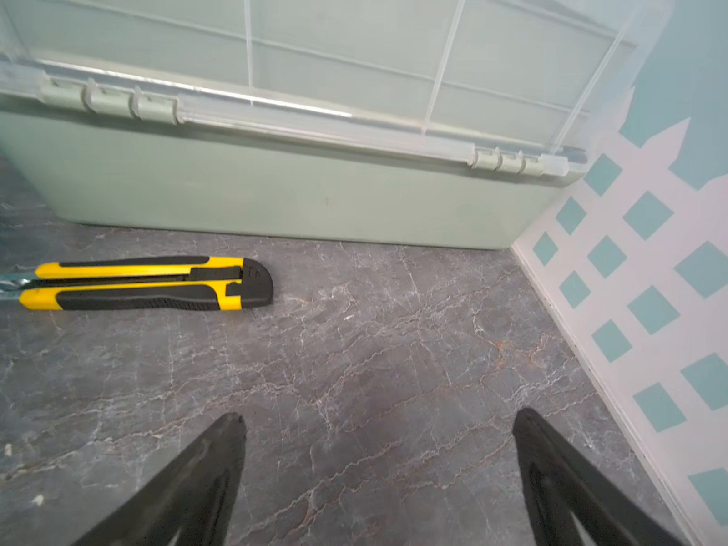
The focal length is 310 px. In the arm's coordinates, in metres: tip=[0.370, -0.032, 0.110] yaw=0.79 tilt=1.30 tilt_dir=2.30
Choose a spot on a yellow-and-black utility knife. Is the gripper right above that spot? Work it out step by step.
Yellow-and-black utility knife: at (136, 283)
Where the gripper would land: (340, 512)
Error right in the image ≈ -0.149 m
Error up in the image ≈ 0.105 m
Image right, in the arm's axes = (cos(yaw), sin(yaw)) = (cos(0.79), sin(0.79)) = (0.704, 0.710)
Image up, in the arm's axes = (-sin(yaw), cos(yaw)) = (-0.710, 0.704)
Move = error right · image right + error up · image up = -0.149 · (0.704, 0.710) + 0.105 · (-0.710, 0.704) = (-0.179, -0.032) m
Goal = tip + move = (0.370, -0.032) + (-0.179, -0.032) = (0.191, -0.064) m
Distance to move = √((-0.179)² + (-0.032)²) = 0.182 m
Lined up (within 0.02 m)? 0.182 ≥ 0.02, so no
